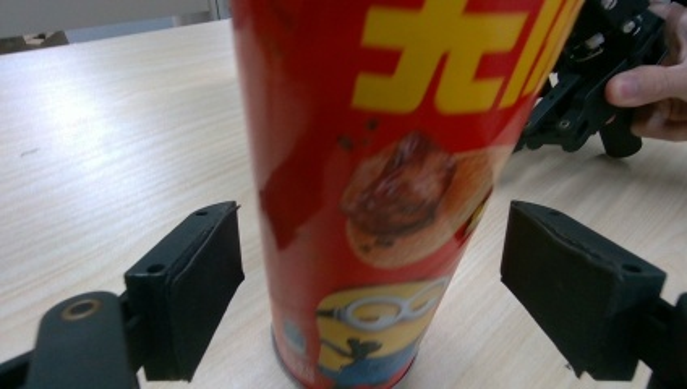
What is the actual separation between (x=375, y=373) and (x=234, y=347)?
7.0 centimetres

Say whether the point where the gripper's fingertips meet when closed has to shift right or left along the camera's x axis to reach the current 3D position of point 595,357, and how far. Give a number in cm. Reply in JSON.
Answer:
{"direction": "right", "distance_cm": 3.7}

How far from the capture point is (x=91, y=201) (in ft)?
0.708

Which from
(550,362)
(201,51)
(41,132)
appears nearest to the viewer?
(550,362)

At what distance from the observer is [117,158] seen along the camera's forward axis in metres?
0.248

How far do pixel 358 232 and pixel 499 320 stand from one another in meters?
0.138

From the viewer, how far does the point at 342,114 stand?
0.060m

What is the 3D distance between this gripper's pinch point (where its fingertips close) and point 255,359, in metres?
0.091

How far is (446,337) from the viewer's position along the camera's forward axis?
0.168 m

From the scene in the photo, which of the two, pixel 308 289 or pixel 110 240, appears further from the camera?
pixel 110 240

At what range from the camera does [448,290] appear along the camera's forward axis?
187 mm

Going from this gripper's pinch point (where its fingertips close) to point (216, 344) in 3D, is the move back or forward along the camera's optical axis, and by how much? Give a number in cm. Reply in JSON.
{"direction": "forward", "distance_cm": 4.4}

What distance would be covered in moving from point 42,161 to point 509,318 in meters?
0.310

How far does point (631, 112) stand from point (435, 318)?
0.212 m

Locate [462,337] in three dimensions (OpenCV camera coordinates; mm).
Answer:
(57, 69, 168)

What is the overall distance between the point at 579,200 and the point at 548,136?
6.6 cm

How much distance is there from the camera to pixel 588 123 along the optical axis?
8.21 inches

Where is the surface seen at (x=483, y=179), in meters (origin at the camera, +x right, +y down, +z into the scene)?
(0.030, -0.003, 0.075)

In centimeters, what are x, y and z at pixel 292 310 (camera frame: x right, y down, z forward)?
(-1.5, 3.4, 10.3)

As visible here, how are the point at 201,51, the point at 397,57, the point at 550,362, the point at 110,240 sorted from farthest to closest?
the point at 201,51 → the point at 110,240 → the point at 550,362 → the point at 397,57

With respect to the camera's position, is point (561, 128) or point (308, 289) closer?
point (308, 289)

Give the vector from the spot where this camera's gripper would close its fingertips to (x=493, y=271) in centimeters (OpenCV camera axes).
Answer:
(7.5, 3.6, 8.5)

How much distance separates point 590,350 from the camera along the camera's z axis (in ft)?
0.214

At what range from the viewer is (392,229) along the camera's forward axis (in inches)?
2.97

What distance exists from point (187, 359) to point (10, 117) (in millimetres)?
326

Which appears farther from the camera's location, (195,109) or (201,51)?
(201,51)

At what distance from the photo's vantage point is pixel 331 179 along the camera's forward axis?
2.73 inches
